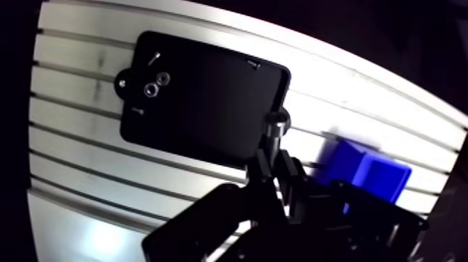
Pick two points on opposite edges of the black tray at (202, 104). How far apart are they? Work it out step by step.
Real size ≈ 15.3 cm
Edge pixels: (188, 156), (216, 45)
Size in pixels = √((216 − 188)² + (156 − 45)²) = 114 px
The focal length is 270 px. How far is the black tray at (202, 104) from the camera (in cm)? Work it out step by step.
Distance from the camera = focal length × real size ÷ size in pixels = 270 × 15.3 ÷ 114 = 36.2 cm
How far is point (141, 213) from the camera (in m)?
0.408
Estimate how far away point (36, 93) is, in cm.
34.2
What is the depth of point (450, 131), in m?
0.378
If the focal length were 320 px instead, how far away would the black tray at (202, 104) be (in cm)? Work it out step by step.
Distance from the camera = focal length × real size ÷ size in pixels = 320 × 15.3 ÷ 114 = 42.9 cm
